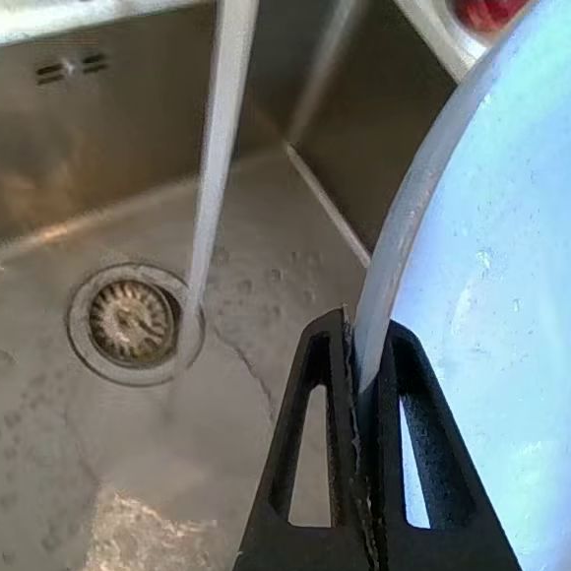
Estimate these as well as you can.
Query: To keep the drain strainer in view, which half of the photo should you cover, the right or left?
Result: right
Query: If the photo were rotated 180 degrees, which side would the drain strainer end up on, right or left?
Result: right
